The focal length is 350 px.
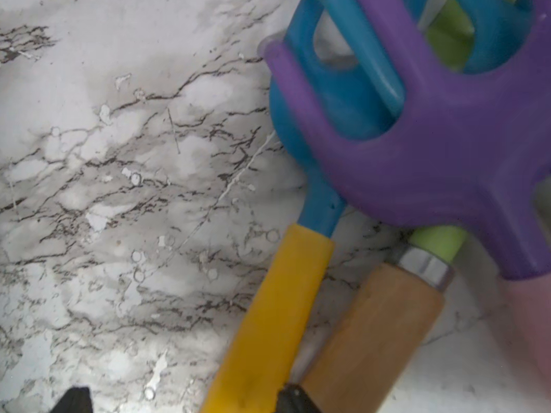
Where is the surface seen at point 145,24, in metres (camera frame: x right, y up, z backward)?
(-0.062, 0.081, -0.157)

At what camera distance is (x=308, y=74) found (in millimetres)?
137

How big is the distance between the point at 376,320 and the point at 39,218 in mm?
150

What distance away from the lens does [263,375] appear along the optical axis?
12.7 centimetres

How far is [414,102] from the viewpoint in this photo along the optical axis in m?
0.122

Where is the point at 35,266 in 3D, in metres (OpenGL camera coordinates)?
(-0.116, -0.028, -0.146)

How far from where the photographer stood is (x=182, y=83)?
6.11 inches

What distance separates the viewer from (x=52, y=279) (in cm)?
14.6

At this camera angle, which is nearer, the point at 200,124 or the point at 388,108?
the point at 388,108

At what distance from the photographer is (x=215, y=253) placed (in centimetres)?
14.9

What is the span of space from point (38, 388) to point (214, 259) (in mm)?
103

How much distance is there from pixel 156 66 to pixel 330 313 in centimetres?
12.6

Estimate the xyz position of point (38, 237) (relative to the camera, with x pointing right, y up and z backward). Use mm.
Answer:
(-115, -14, -148)

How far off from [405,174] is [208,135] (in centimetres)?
7.8

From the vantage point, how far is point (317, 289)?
5.35 inches

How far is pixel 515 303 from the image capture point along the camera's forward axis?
0.128 m

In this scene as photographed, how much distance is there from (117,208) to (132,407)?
83mm

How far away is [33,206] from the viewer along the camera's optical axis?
149mm

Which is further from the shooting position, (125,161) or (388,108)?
(125,161)

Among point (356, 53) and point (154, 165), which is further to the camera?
point (154, 165)

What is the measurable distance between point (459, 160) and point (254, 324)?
8.0 cm
